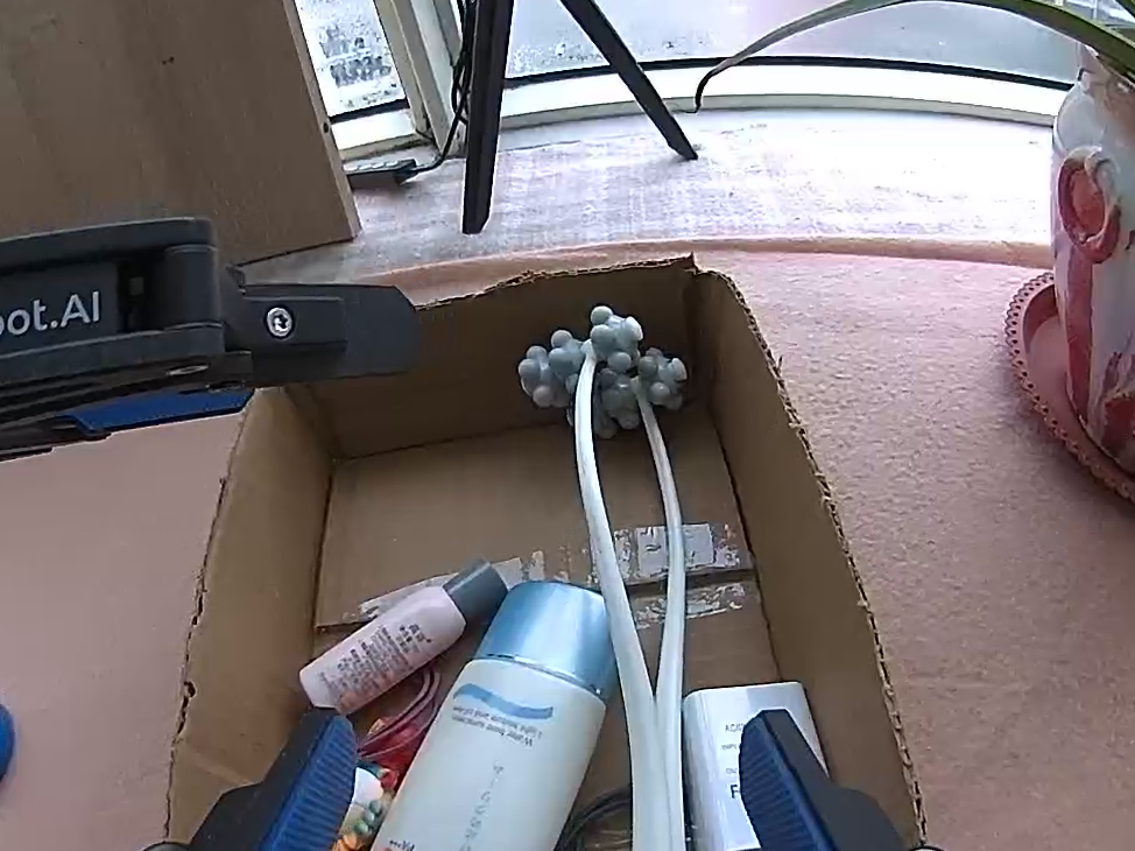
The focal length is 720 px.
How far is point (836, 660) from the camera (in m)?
0.16
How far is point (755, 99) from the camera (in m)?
0.42
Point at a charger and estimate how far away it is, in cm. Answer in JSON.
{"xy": [712, 711], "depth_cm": 17.7}
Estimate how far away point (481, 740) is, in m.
0.18
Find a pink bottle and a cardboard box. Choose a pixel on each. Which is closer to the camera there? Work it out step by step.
Pink bottle: pixel (388, 648), depth ≈ 21.2 cm
Cardboard box: pixel (355, 490), depth ≈ 27.6 cm
Compare the depths: 21.2 < 27.6
Closer: pink bottle
